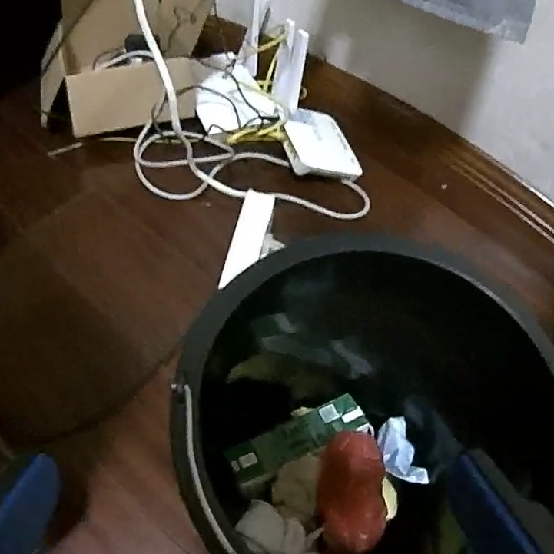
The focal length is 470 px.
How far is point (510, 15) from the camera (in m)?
0.36
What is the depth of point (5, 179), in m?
0.62
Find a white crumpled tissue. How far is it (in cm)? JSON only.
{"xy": [277, 524], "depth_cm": 34.5}
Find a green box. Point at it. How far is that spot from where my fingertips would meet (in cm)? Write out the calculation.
Where the fingertips would meet: pixel (247, 437), depth ≈ 13.1 cm
Green box: pixel (293, 439), depth ≈ 40.3 cm
Ahead = object depth - fingertip depth = 40.3 - 13.1 = 27.2 cm
Right of the fingertips ≈ 4.0 cm
Down from the fingertips ≈ 7.4 cm
Total distance = √(ahead² + right² + down²) = √(27.2² + 4.0² + 7.4²) = 28.5 cm
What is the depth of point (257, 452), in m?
0.40
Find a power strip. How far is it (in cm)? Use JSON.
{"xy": [250, 241], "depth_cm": 51.3}
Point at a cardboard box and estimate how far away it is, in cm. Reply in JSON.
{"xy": [115, 90], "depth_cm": 62.6}
